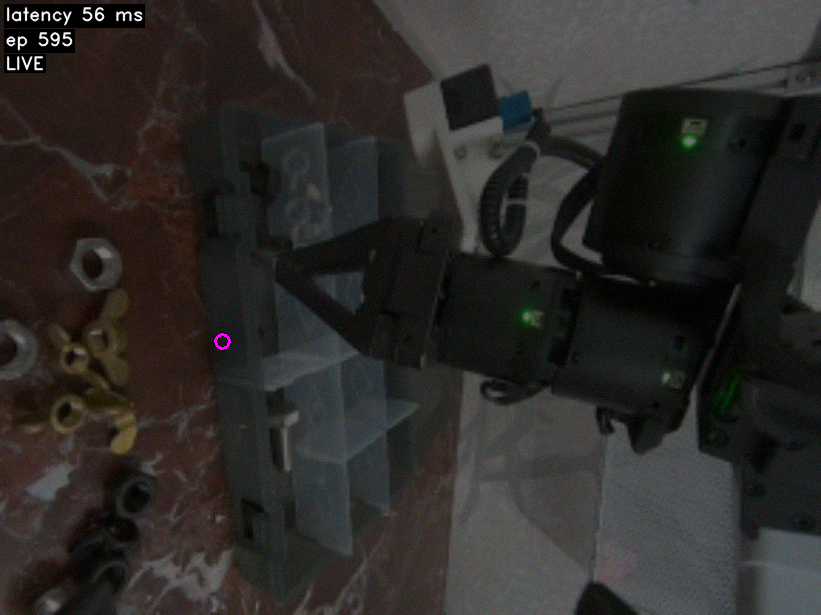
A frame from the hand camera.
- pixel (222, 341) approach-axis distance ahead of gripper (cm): 20
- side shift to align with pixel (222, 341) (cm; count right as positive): -8
